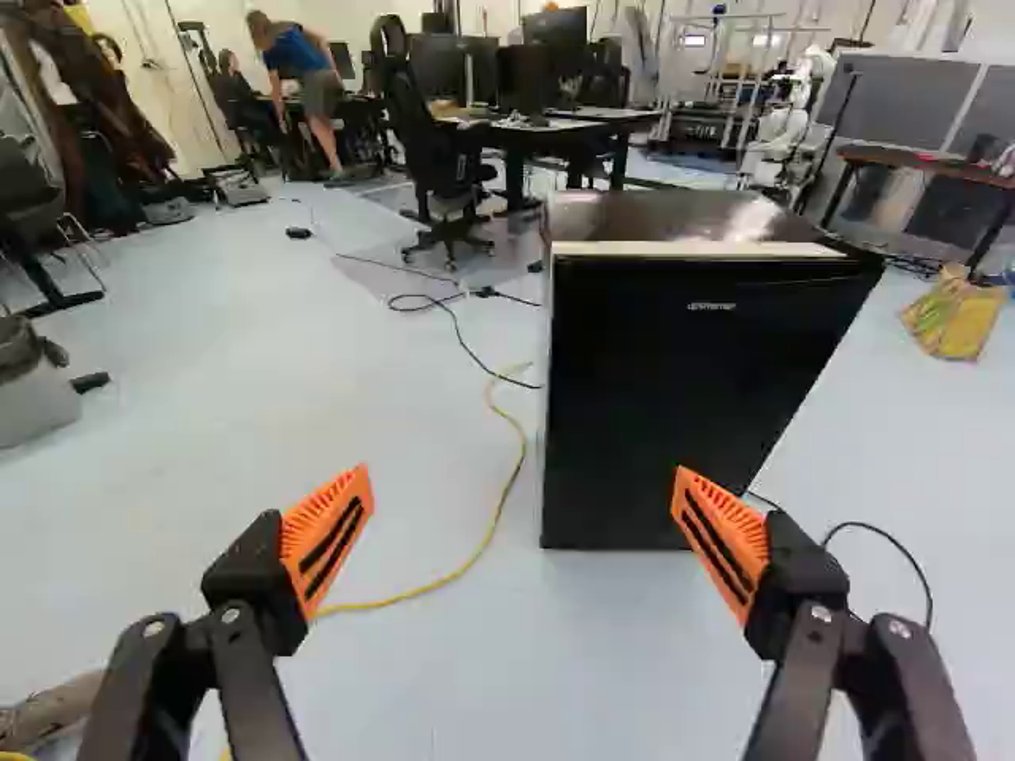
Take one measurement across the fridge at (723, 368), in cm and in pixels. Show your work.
Physical span ≈ 45.8 cm
Edges: (546, 366), (821, 370)
Span in the image = √((821 - 546)² + (370 - 366)²) = 275 px
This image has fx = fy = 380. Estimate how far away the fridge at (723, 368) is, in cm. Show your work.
Depth = focal length · physical span / span in the image = 380 · 45.8 / 275 = 63.3 cm
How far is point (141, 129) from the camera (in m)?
3.00
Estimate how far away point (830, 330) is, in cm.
57.7
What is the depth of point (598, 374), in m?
0.64
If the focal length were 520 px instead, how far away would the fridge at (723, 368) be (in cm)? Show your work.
Depth = focal length · physical span / span in the image = 520 · 45.8 / 275 = 86.6 cm
